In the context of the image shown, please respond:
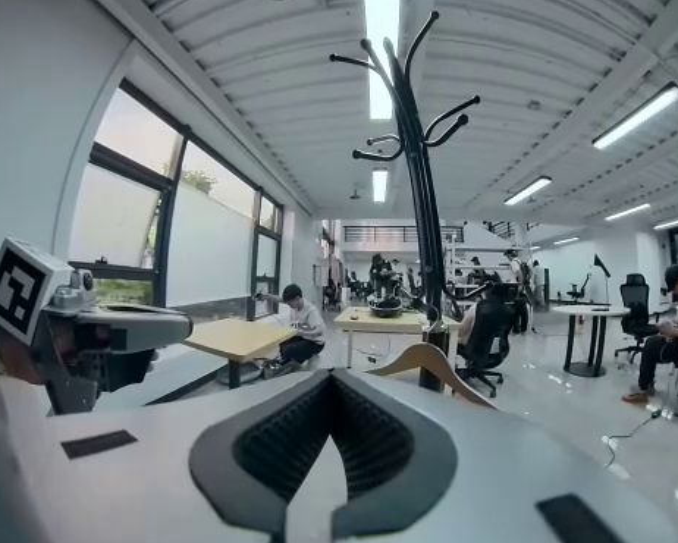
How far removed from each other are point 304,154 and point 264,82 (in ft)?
4.113

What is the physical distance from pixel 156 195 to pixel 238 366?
1.600 metres

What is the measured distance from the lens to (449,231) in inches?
157.59

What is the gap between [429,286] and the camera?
0.434 meters

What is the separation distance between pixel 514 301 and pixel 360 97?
2.324 meters

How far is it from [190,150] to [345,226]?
3.089 m

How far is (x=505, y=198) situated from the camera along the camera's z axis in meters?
3.219

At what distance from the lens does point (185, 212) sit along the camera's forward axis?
1.863 metres

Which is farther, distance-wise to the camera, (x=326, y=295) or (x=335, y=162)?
(x=326, y=295)

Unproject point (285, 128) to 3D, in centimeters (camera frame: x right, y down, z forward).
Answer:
(-62.5, -166.5, 223.9)

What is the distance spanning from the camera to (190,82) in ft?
3.973

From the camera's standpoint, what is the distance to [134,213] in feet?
4.405

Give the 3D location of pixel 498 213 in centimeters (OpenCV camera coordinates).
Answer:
(303.9, -106.1, 360.7)

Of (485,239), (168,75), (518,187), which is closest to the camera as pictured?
(168,75)

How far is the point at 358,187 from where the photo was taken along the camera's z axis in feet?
12.327

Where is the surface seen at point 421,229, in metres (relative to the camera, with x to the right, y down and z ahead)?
(0.173, -0.086, 0.440)

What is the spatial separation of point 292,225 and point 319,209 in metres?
0.685

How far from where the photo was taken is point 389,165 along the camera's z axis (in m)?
2.933

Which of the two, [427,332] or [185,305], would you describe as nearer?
[427,332]

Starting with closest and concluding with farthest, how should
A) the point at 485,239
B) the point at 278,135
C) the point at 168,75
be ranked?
the point at 168,75
the point at 278,135
the point at 485,239

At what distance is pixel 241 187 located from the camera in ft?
9.047

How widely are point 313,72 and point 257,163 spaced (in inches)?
54.91

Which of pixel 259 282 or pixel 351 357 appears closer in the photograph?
pixel 351 357
